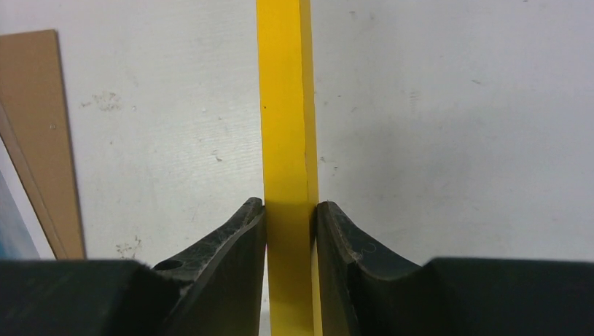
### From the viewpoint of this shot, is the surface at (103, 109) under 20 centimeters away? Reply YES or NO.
NO.

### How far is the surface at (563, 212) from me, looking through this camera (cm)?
That's 26.9 centimeters.

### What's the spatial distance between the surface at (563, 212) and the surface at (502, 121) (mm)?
Around 95 millimeters, point to point.

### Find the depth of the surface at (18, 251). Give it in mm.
Roughly 306 millimeters from the viewpoint.

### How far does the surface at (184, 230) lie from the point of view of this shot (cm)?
About 29.4 centimeters from the camera.

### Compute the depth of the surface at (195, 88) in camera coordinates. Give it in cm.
Looks like 28.4 centimeters.

